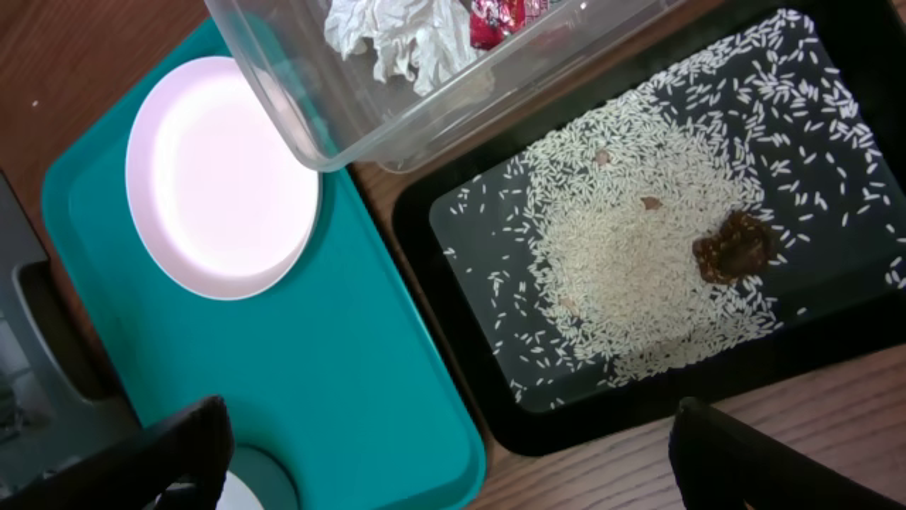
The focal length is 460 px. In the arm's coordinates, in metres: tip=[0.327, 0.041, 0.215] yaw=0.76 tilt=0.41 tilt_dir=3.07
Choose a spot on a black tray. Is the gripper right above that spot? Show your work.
Black tray: pixel (859, 30)
Going straight down, the gripper lands at: (544, 267)
Error right in the picture ≈ 0.157 m
Error up in the picture ≈ 0.133 m
Picture right, in the arm's axes = (cos(yaw), sin(yaw)) = (cos(0.76), sin(0.76)) = (0.725, 0.689)
Picture up, in the arm's axes = (-sin(yaw), cos(yaw)) = (-0.689, 0.725)
Move = error right · picture right + error up · picture up = 0.157 · (0.725, 0.689) + 0.133 · (-0.689, 0.725) = (0.022, 0.205) m
Target = tip + move = (0.327, 0.041) + (0.022, 0.205) = (0.349, 0.246) m
Distance to move = √(0.022² + 0.205²) = 0.206 m
Lined up (within 0.02 m)? 0.206 ≥ 0.02, so no
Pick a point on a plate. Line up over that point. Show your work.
Plate: pixel (221, 190)
Going straight down, the gripper lands at: (544, 267)
Error right in the picture ≈ -0.261 m
Error up in the picture ≈ 0.049 m
Picture right, in the arm's axes = (cos(yaw), sin(yaw)) = (cos(0.76), sin(0.76)) = (0.725, 0.689)
Picture up, in the arm's axes = (-sin(yaw), cos(yaw)) = (-0.689, 0.725)
Move = error right · picture right + error up · picture up = -0.261 · (0.725, 0.689) + 0.049 · (-0.689, 0.725) = (-0.223, -0.144) m
Target = tip + move = (0.327, 0.041) + (-0.223, -0.144) = (0.104, -0.103) m
Distance to move = √((-0.223)² + (-0.144)²) = 0.265 m
Lined up to begin with (within 0.02 m)? 0.265 ≥ 0.02, so no
